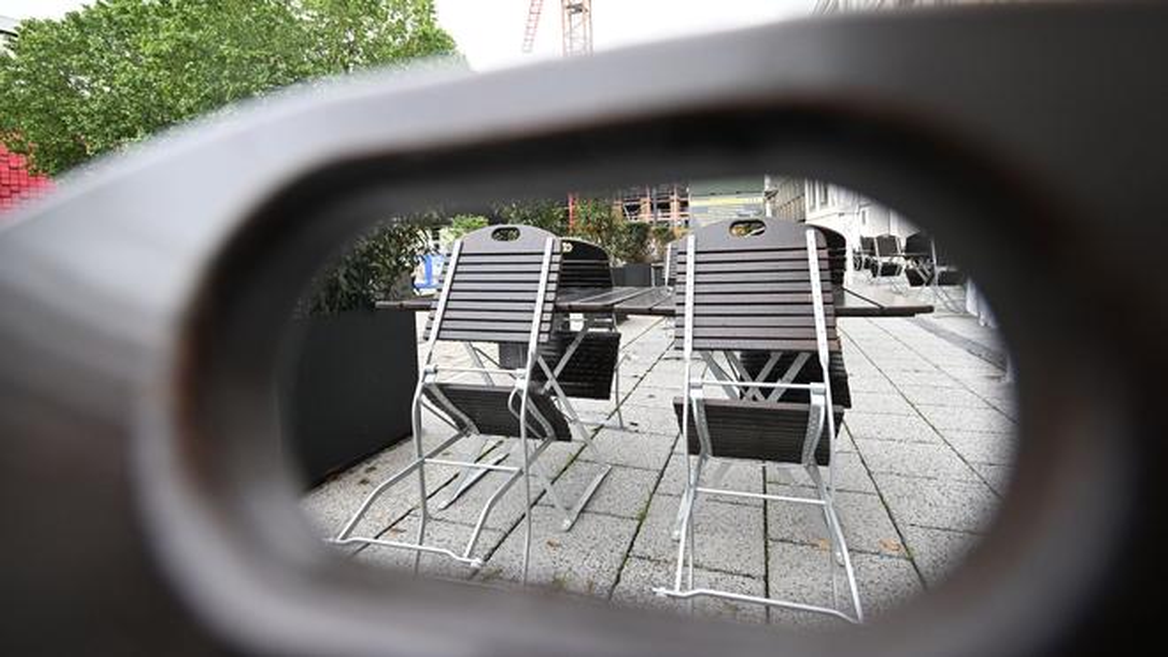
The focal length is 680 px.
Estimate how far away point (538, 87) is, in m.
0.58
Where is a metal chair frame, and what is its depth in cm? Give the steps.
Position in the image: (809, 448)
Endpoints: (692, 236), (774, 604)
Size in the image = √((774 - 692)² + (604 - 236)²) = 377 px
Physical size ≈ 90.7 cm
Depth = focal length × physical size / size in the image = 680 × 90.7 / 377 = 163.6 cm
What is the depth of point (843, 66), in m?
0.54
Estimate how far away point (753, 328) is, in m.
1.66
